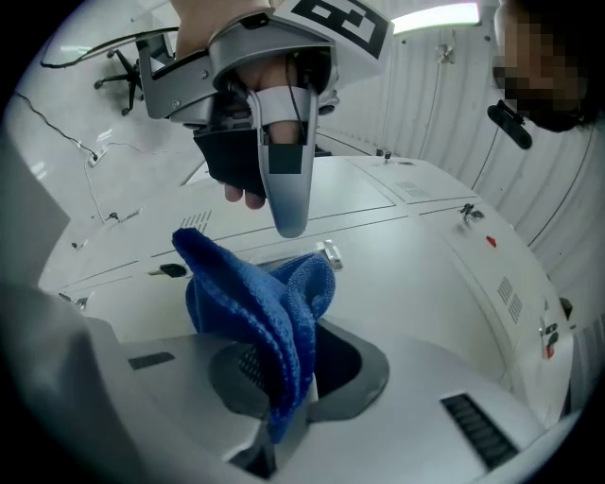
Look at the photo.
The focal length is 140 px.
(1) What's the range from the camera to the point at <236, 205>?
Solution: Roughly 23.5 centimeters.
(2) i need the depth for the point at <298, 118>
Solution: It's 6.4 centimeters away.
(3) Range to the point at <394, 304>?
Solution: It's roughly 11.4 centimeters from the lens.
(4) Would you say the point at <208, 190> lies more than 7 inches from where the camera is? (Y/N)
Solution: Y
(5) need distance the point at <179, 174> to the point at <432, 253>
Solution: It comes to 259.2 centimeters.
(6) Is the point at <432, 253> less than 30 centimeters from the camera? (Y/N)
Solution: Y
